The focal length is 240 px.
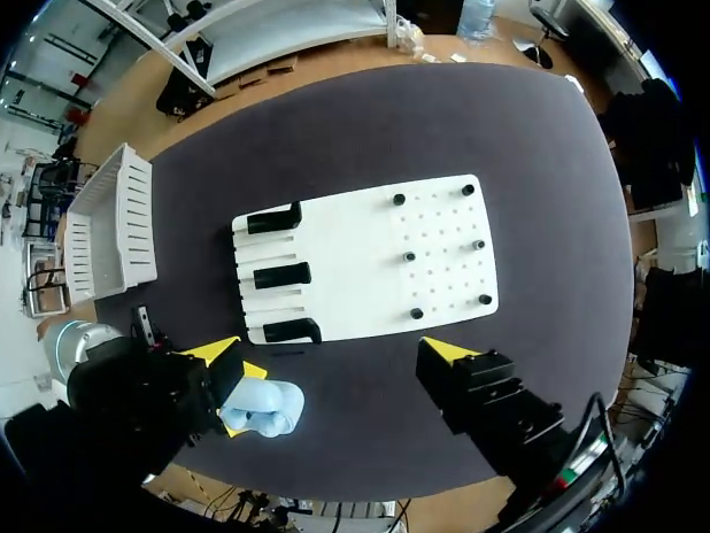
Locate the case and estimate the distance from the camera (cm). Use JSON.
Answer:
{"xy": [260, 406], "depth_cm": 9.5}

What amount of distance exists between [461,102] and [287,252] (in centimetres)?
29.4

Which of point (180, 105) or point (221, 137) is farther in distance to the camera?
point (180, 105)

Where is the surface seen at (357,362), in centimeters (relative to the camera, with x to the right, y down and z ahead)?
(0.4, 11.0, 26.4)

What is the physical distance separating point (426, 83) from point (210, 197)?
333 mm

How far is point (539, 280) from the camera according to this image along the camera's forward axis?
240mm

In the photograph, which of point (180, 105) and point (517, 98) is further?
point (180, 105)

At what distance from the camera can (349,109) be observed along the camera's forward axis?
258mm

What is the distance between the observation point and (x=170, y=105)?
924mm

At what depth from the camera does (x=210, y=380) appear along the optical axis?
0.070 meters

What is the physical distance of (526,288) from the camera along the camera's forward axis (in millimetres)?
242

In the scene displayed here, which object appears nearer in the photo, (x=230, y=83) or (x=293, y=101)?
(x=293, y=101)

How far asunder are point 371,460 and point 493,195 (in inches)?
15.12

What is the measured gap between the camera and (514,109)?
0.769ft

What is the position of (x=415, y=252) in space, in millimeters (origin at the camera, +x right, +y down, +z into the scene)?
(63, -15, 248)

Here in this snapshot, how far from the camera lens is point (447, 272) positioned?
24.5 cm

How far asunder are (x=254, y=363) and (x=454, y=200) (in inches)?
12.18

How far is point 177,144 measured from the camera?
0.285m
